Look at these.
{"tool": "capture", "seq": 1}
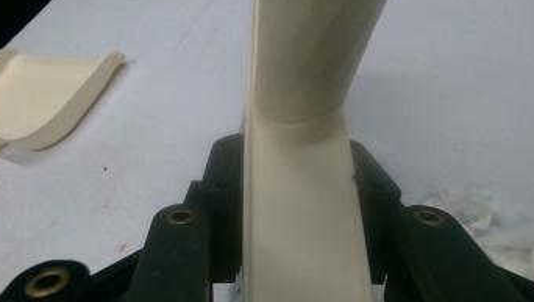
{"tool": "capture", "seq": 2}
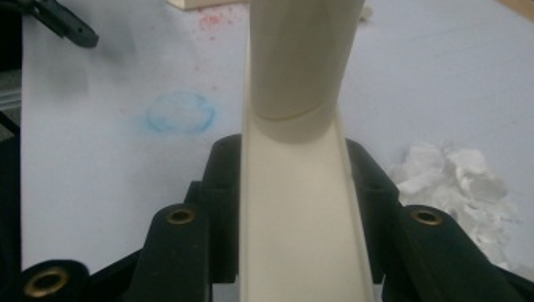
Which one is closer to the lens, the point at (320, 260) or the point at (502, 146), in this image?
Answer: point at (320, 260)
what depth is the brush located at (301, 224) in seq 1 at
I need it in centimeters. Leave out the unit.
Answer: 7.7
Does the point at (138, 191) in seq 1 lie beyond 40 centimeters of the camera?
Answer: No
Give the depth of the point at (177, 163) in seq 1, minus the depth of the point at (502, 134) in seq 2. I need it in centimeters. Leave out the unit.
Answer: -5.5
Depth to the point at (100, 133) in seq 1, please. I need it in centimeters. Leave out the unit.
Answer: 24.1
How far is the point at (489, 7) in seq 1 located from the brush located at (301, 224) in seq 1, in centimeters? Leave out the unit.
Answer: 19.9
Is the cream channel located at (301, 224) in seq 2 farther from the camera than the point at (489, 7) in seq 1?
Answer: No
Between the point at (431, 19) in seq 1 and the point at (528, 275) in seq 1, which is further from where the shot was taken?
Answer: point at (431, 19) in seq 1
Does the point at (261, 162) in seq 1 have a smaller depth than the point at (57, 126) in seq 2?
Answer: Yes
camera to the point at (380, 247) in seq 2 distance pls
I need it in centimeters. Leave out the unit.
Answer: 7.9
